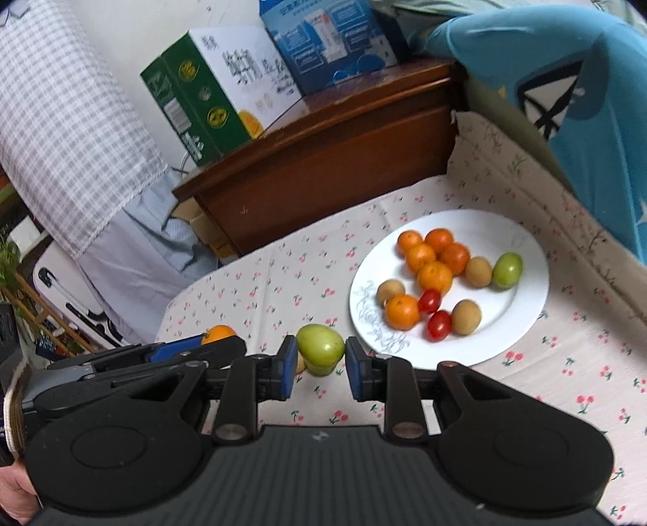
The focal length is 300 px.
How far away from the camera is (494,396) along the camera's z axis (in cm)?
6.8

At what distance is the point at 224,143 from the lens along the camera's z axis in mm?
405

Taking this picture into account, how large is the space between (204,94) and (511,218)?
435 mm

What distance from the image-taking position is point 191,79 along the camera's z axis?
0.335 m

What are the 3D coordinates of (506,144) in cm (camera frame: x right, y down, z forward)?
(19.8, -13.7, 25.2)

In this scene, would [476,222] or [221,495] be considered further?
[476,222]

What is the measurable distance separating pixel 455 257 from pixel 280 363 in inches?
8.88

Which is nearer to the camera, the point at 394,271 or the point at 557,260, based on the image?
the point at 557,260

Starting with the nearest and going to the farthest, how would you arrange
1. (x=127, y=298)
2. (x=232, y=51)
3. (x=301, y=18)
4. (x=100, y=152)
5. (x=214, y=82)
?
(x=214, y=82)
(x=232, y=51)
(x=301, y=18)
(x=100, y=152)
(x=127, y=298)

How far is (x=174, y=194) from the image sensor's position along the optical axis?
1.541 feet

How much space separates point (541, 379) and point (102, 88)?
975 millimetres

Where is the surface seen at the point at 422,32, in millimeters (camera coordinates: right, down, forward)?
(189, -443, 396)

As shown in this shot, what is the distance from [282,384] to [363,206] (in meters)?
0.389

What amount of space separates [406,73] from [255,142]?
23.5cm

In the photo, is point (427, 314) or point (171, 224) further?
point (171, 224)

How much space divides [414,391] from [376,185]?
41.8 cm

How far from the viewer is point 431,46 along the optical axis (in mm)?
361

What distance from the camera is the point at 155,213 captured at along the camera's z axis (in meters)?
0.639

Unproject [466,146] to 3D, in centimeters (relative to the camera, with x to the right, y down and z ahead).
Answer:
(20.1, -17.4, 35.1)

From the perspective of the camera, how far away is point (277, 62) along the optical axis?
0.528 metres

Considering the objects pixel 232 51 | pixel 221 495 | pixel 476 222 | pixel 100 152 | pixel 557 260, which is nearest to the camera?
pixel 221 495

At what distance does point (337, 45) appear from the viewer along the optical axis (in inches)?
18.78

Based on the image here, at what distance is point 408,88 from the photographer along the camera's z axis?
1.088 ft
